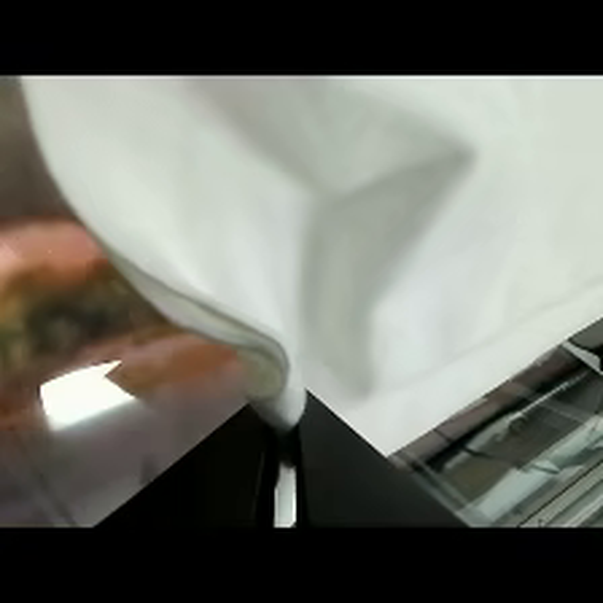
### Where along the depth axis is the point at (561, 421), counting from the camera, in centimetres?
44.7 cm

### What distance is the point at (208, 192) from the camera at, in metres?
0.178 m

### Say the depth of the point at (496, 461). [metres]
0.426 m

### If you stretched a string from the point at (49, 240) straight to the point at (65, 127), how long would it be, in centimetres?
2.8 cm

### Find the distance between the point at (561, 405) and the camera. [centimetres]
43.6 cm

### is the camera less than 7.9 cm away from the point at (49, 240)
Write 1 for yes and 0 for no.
0

